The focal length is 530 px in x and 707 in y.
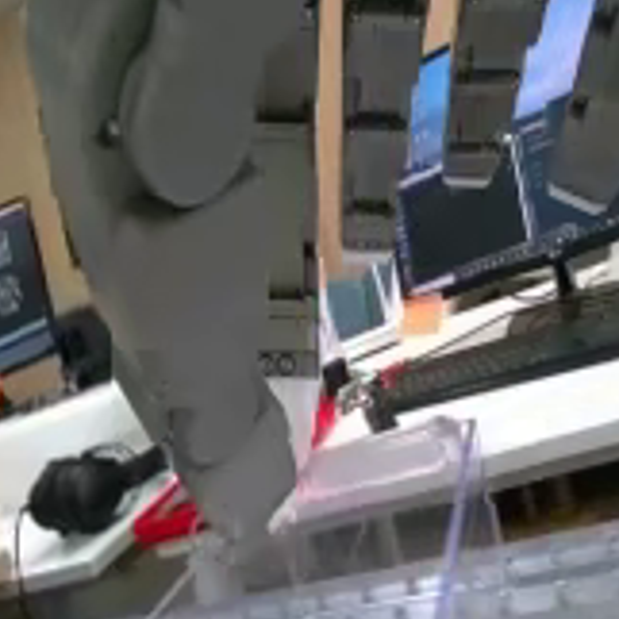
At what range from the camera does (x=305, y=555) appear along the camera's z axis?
0.258 metres

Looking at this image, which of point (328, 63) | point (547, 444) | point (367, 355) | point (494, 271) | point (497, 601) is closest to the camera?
point (497, 601)

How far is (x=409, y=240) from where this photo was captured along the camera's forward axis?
953 millimetres

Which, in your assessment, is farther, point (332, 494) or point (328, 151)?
point (328, 151)

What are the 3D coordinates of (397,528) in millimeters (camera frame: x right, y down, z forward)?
(41, 77, 242)

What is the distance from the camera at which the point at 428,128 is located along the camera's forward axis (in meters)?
0.926

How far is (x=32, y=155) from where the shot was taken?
3.351 m

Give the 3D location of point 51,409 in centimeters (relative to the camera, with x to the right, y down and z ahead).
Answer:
(-52.2, 15.4, 112.6)

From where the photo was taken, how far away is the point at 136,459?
93.7 centimetres

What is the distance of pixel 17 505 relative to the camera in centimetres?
116.5

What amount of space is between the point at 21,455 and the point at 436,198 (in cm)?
92.7

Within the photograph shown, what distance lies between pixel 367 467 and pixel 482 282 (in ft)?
2.298

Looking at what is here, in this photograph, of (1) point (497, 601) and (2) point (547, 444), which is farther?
(2) point (547, 444)

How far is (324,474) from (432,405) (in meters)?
0.502

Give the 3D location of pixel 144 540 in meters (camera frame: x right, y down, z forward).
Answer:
(-0.205, 0.217, 0.676)

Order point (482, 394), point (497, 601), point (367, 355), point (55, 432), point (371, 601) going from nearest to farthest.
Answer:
point (497, 601) → point (371, 601) → point (482, 394) → point (55, 432) → point (367, 355)

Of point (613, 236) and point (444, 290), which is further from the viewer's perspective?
point (444, 290)

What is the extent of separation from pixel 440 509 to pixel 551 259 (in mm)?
695

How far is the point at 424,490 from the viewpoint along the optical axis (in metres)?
0.235

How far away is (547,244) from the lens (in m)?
0.827

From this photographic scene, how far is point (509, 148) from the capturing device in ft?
2.802

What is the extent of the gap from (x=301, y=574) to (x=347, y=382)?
0.708 meters

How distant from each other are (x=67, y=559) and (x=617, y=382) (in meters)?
0.731
